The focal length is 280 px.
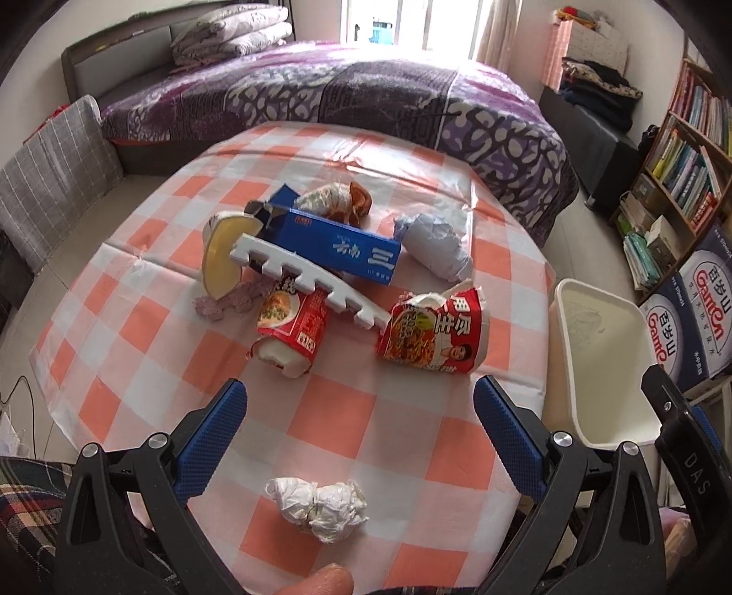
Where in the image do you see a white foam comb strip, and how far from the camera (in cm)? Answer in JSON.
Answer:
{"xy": [314, 280], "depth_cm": 18.9}

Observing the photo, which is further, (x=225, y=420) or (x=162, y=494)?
(x=225, y=420)

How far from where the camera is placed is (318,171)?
35.1 centimetres

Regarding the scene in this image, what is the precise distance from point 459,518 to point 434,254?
0.21 meters

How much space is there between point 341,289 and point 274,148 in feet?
1.08

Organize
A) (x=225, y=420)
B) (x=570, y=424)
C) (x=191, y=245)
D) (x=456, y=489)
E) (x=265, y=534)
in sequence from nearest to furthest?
(x=225, y=420)
(x=265, y=534)
(x=456, y=489)
(x=570, y=424)
(x=191, y=245)

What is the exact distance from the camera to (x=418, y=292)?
0.819ft

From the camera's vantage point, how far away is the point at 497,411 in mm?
87

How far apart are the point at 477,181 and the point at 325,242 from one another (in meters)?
0.35

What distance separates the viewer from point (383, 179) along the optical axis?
351 mm

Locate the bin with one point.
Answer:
(641,412)

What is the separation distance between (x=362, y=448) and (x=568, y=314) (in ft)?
1.01

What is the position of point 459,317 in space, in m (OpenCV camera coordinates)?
(0.066, 0.009, 0.180)

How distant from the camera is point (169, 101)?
0.53m

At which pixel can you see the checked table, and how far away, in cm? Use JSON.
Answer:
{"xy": [151, 366], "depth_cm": 19.8}

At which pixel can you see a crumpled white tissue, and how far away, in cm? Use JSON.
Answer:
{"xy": [318, 506], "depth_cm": 13.3}

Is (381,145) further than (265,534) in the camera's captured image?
Yes

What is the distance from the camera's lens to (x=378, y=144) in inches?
16.70

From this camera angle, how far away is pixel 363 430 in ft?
0.62

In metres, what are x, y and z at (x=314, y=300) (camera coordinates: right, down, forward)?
(-0.031, -0.002, 0.193)

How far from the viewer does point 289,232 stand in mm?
206

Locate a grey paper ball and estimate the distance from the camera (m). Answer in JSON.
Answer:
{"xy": [435, 245], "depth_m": 0.232}

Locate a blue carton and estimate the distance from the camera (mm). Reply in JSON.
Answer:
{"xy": [339, 243], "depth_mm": 210}
